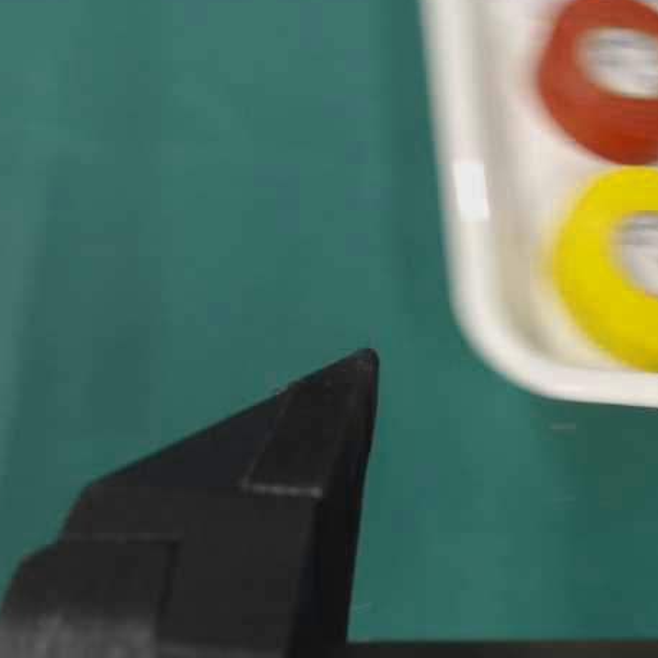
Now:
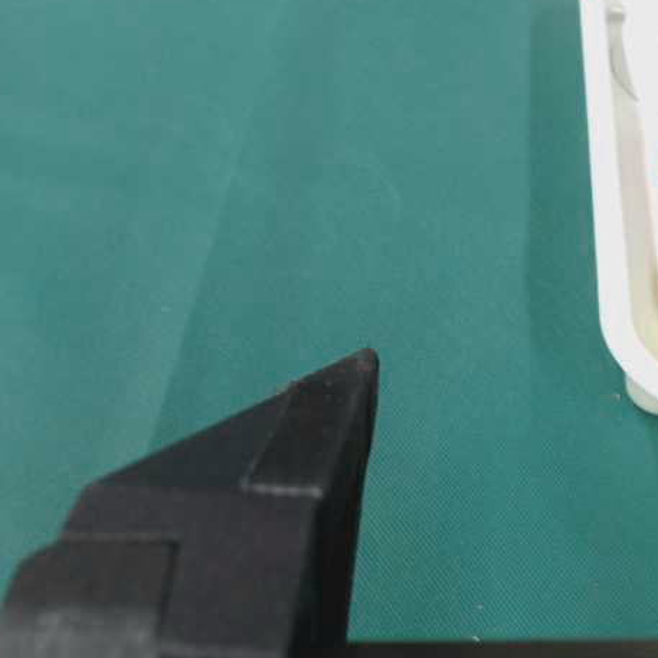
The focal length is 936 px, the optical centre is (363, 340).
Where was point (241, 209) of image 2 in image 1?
[66, 190]
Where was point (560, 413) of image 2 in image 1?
[430, 389]
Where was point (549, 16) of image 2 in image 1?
out of view
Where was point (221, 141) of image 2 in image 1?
[35, 105]
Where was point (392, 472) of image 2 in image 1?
hidden
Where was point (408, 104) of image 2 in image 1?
[246, 32]
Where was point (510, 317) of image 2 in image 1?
[373, 284]
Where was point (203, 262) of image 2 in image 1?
[30, 262]
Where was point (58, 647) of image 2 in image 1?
on the gripper
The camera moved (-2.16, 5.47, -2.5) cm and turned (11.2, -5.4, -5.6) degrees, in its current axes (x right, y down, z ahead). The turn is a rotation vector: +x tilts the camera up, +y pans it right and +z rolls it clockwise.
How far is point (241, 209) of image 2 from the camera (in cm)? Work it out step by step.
Same point in image 1: (66, 190)
Lens distortion: small
With the camera's turn undone = (66, 190) rotated by (-11.2, 5.4, 5.6) degrees = (171, 353)
Shift in y = 353 − 209 = 144 px
Pixels from centre = 353 − 340 = 13 px
Depth = (focal length × move down − pixels from centre × move ahead) ÷ shift = (936 × 5.47 − 13 × (-2.5)) ÷ 144 = (5119.92 − (-32.5)) ÷ 144 = 5152.42 ÷ 144 = 35.8 cm
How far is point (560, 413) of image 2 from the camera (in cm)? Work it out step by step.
Same point in image 1: (430, 389)
Lens distortion: small
With the camera's turn undone = (430, 389) rotated by (-11.2, 5.4, 5.6) degrees = (509, 589)
Shift in y = 589 − 413 = 176 px
Pixels from centre = 589 − 340 = 249 px
Depth = (focal length × move down − pixels from centre × move ahead) ÷ shift = (936 × 5.47 − 249 × (-2.5)) ÷ 176 = (5119.92 − (-622.5)) ÷ 176 = 5742.42 ÷ 176 = 32.6 cm
